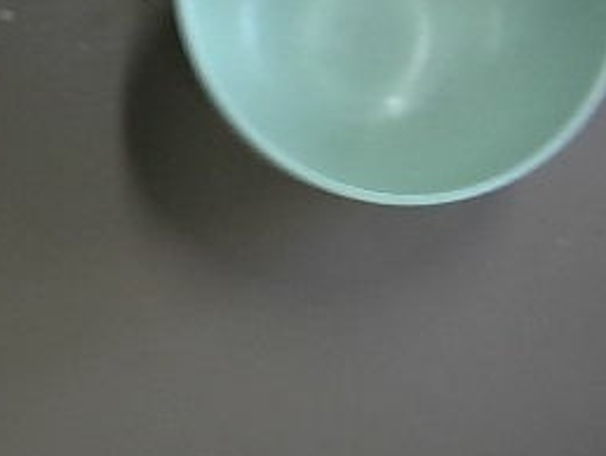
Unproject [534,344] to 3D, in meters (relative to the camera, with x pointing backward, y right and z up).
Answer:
(-0.379, 0.077, -0.040)

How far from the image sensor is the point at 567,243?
1.263 ft

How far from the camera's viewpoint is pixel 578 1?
0.344 m

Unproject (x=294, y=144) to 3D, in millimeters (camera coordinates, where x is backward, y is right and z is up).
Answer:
(-342, -3, 26)

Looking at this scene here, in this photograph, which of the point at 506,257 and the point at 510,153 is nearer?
the point at 510,153

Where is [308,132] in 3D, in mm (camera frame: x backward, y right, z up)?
(-354, 2, 30)

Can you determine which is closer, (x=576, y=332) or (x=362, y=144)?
(x=362, y=144)

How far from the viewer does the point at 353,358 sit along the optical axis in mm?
363

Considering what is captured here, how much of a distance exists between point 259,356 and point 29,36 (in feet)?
0.422

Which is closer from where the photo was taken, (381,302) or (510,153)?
(510,153)

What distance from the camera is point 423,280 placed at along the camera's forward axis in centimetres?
37.1

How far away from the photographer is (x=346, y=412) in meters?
0.361

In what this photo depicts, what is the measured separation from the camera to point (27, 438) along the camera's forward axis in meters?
0.335

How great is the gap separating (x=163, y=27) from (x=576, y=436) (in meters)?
0.195

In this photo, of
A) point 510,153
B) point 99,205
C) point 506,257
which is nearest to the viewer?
point 510,153

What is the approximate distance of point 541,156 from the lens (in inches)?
12.53

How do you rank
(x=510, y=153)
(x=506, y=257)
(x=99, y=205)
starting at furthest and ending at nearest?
1. (x=506, y=257)
2. (x=99, y=205)
3. (x=510, y=153)

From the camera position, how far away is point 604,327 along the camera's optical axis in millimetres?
385

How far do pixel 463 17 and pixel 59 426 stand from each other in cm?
18.7

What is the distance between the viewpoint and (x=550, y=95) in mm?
340

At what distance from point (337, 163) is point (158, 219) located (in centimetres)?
6.1

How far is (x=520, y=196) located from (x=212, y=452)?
0.136m

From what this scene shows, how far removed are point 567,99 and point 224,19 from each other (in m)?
0.106
